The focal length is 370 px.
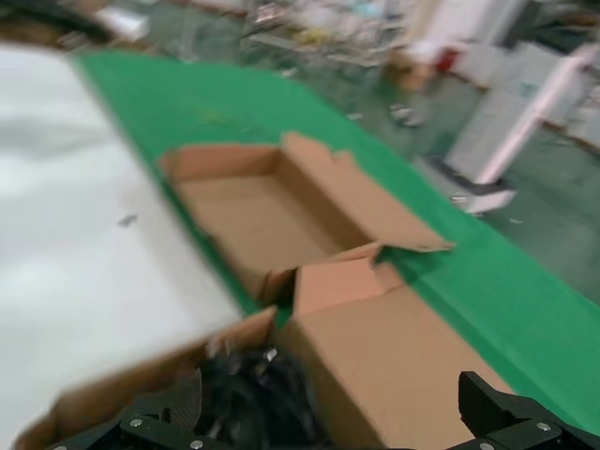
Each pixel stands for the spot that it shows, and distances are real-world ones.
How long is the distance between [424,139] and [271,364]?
151.74 inches

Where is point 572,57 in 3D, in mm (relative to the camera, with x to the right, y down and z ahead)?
(1453, -912, 1952)

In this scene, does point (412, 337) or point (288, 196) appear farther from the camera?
point (288, 196)

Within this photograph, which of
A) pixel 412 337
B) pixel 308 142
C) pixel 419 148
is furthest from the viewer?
pixel 419 148

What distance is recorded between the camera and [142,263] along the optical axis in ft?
1.30

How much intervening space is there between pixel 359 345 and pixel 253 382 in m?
0.12

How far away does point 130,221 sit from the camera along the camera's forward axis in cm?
43.9

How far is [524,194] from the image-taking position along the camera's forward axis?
11.259ft

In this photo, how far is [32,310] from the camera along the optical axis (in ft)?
1.04

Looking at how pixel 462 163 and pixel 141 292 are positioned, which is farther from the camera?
pixel 462 163

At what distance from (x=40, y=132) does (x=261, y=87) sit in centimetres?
56.0

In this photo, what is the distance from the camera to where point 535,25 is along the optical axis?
82.36 inches

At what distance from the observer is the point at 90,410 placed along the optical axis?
0.24 metres

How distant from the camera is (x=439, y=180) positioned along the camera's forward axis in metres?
2.36

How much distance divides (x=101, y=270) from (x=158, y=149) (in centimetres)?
26.0

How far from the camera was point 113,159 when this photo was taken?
1.712 ft

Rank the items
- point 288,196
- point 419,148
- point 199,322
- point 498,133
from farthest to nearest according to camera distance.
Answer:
1. point 419,148
2. point 498,133
3. point 288,196
4. point 199,322

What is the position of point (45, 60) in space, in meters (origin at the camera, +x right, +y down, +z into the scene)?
(-0.483, -0.314, 0.684)

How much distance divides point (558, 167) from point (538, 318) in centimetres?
499.0

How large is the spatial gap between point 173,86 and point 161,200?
399 mm

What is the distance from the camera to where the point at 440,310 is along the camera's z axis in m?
0.50

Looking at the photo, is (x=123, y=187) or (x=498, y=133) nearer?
(x=123, y=187)

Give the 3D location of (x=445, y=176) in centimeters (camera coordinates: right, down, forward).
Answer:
(92.3, -32.5, 235.4)
